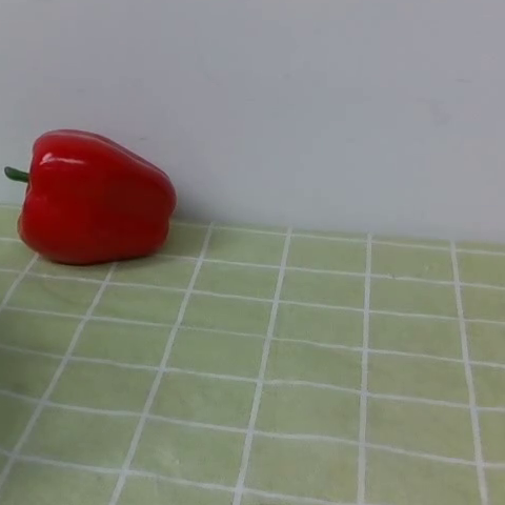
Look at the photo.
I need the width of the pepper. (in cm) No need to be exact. Probably around 9 cm.
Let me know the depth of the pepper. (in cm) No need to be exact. Maybe 53 cm.
